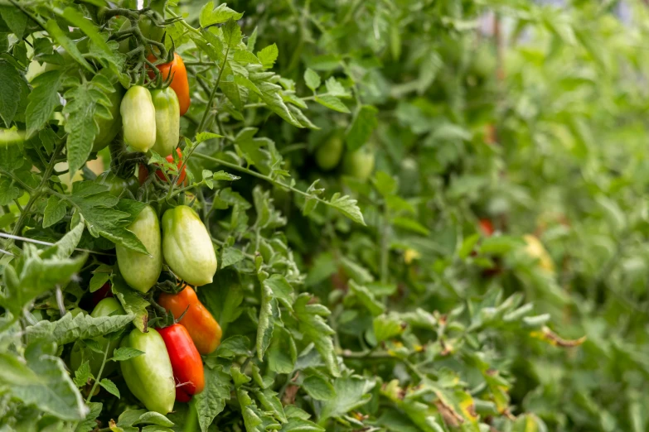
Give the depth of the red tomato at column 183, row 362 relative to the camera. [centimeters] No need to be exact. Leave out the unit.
86
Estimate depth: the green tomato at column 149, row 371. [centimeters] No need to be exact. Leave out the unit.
83
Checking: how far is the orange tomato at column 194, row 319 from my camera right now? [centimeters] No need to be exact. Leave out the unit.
90
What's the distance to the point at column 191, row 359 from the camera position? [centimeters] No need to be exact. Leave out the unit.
86
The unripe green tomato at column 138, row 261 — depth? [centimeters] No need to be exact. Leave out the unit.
84
